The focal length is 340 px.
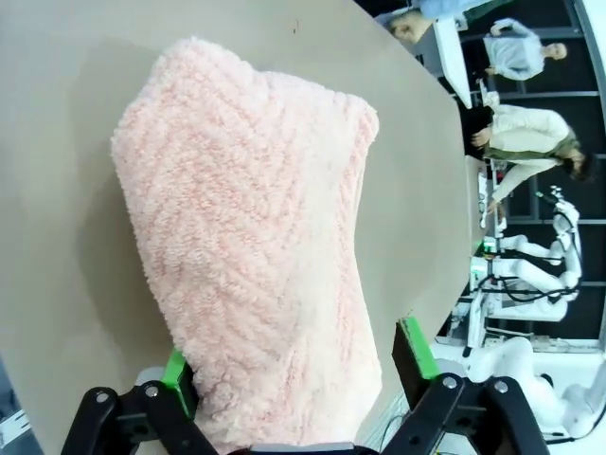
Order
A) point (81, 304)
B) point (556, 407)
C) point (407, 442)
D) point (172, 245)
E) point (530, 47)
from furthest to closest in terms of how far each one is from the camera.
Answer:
point (530, 47) > point (556, 407) > point (81, 304) > point (172, 245) > point (407, 442)

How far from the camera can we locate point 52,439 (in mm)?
118

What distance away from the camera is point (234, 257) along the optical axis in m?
0.109

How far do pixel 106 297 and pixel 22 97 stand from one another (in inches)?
4.29

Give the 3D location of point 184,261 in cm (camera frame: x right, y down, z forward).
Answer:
(-3.8, 0.9, 10.6)

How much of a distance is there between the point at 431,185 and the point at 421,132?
4.31 inches

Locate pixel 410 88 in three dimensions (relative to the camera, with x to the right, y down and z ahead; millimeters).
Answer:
(194, -259, 559)

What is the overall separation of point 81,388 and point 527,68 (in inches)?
133.29

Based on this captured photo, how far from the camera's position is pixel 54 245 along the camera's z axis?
13.2cm

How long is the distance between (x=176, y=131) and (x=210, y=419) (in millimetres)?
101

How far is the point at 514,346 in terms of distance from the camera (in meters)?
0.893

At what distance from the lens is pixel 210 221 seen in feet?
0.349

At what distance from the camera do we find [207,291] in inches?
4.26

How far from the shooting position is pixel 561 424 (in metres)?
0.733

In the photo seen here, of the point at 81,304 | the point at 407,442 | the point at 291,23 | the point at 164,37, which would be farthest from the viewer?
the point at 291,23

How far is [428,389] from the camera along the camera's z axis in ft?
0.322

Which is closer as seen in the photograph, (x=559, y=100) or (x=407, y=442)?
(x=407, y=442)

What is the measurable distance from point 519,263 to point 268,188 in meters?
2.183

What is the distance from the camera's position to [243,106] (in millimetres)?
110

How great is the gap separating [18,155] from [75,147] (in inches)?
1.22

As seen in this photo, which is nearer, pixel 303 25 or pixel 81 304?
pixel 81 304

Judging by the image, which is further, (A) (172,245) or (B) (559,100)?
(B) (559,100)

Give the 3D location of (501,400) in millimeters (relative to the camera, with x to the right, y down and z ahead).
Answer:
(60, 51, 83)
